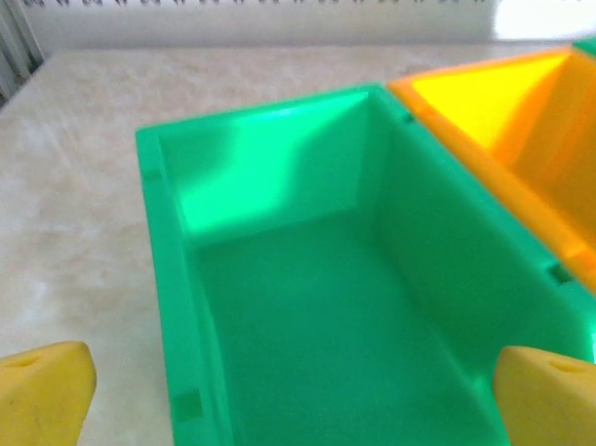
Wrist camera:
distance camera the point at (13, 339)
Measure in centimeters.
Approx. 19.1 cm
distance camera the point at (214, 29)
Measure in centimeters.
Approx. 41.6 cm
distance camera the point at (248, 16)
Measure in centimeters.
Approx. 40.8 cm
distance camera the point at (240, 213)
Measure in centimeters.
Approx. 22.1 cm
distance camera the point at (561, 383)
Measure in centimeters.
Approx. 7.4 cm
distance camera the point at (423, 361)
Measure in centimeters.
Approx. 18.2 cm
